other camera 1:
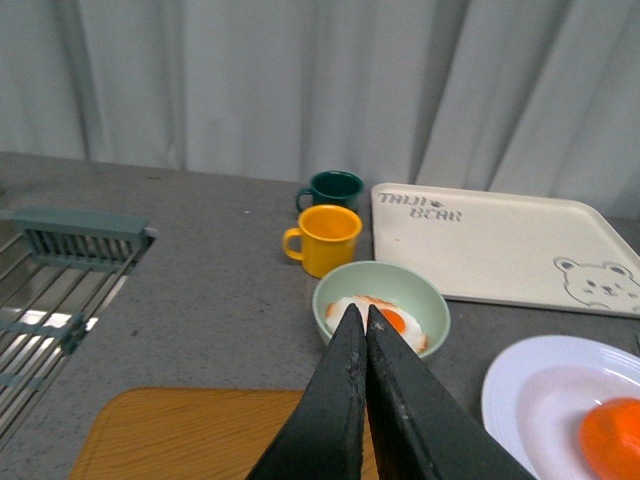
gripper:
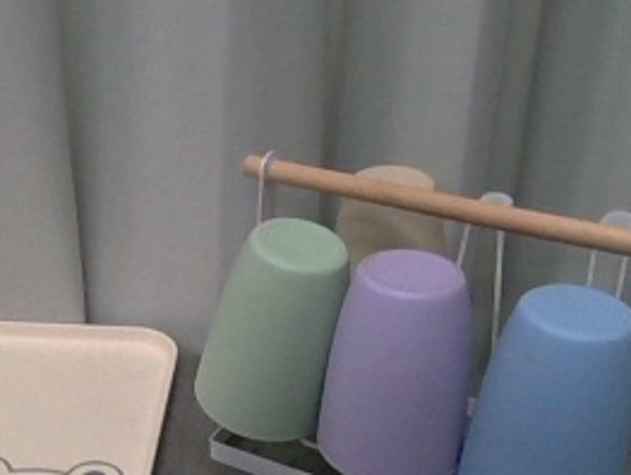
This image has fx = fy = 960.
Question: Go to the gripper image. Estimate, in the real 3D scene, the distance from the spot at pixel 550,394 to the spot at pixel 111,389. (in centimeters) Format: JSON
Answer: {"value_cm": 33.0}

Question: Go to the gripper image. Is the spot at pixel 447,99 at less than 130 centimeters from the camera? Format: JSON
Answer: {"value": true}

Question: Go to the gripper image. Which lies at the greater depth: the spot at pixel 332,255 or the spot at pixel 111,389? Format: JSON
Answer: {"value": "spot at pixel 111,389"}

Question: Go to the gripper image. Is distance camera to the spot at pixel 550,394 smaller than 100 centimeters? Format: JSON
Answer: {"value": true}

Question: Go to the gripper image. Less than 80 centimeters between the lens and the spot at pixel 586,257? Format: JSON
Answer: {"value": true}

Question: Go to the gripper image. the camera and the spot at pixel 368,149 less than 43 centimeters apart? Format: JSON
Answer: {"value": false}

